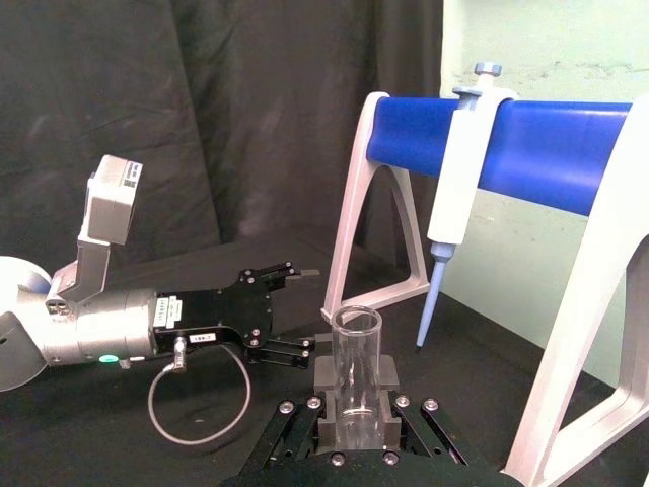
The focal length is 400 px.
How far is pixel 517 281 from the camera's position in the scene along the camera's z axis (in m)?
0.805

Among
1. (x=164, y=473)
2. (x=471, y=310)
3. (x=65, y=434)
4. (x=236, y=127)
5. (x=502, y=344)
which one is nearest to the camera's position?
(x=164, y=473)

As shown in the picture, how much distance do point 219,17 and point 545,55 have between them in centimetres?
53.1

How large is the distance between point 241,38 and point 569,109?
1.849 ft

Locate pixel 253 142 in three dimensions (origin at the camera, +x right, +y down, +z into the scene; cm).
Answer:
(-13.1, -18.7, 73.5)

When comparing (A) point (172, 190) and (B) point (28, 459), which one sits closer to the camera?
(B) point (28, 459)

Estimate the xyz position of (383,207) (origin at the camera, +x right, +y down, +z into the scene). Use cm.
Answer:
(13.0, -8.0, 86.8)

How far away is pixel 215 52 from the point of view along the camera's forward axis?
0.656 metres

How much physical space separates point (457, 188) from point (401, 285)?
11.39 inches

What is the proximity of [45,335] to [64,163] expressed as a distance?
0.421 metres

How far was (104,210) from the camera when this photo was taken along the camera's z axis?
233 mm

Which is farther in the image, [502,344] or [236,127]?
[236,127]

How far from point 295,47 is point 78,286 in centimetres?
57.8

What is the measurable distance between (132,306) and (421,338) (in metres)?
0.246

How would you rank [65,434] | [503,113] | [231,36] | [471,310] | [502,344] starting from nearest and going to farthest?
[503,113], [65,434], [502,344], [471,310], [231,36]

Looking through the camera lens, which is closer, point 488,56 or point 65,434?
point 65,434

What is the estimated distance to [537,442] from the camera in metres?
0.275

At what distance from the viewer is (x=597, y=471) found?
1.025ft

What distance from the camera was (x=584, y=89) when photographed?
607 millimetres

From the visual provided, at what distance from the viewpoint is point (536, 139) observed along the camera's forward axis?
27.7cm

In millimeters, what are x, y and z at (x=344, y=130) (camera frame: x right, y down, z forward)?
(40, -223, 782)

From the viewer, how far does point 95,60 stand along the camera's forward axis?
0.578 meters

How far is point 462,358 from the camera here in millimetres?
443
